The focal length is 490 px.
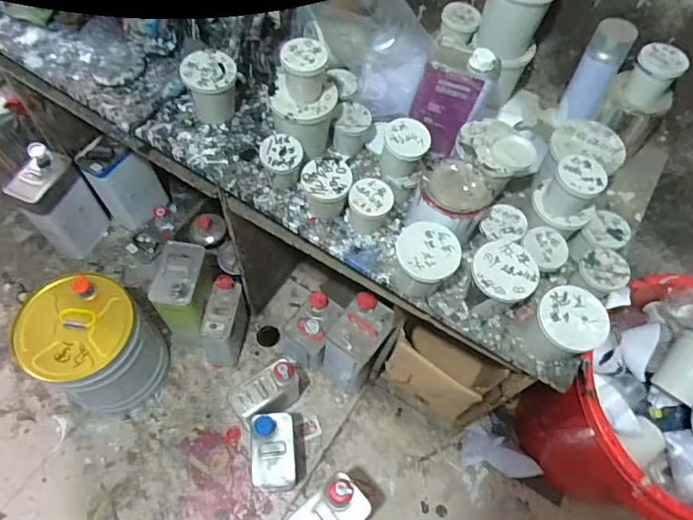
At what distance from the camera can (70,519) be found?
45.83 inches

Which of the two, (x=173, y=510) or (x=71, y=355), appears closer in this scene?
(x=71, y=355)

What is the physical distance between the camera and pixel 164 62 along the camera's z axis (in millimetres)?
921

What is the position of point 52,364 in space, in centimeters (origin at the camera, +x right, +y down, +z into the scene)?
(-61.8, 21.9, 100.9)

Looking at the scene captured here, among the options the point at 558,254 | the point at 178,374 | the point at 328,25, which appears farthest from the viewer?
the point at 178,374

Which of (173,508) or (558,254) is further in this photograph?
(173,508)

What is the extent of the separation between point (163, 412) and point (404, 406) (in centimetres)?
64.5

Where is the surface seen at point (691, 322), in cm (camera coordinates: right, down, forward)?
(68.7, 12.5, 98.3)

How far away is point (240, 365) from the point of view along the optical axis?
135.9 cm

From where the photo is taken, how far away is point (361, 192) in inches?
29.82

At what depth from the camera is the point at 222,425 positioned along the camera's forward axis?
128.2 cm

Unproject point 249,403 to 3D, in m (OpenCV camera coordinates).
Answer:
(-0.230, 0.339, 1.141)

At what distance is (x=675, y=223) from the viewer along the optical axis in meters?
1.034

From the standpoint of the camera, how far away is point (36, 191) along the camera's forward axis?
47.65 inches

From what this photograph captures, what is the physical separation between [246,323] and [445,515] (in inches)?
28.43

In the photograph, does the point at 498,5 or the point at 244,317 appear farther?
the point at 244,317

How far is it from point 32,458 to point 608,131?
4.731 feet

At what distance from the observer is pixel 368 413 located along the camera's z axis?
4.339 feet

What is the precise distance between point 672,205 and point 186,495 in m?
1.277

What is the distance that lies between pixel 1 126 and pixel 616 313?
1.531 metres

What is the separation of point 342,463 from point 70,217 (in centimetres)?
98.6

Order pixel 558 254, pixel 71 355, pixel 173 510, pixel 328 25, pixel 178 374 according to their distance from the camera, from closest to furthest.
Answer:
pixel 558 254, pixel 328 25, pixel 71 355, pixel 173 510, pixel 178 374

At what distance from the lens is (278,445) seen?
1.125 metres
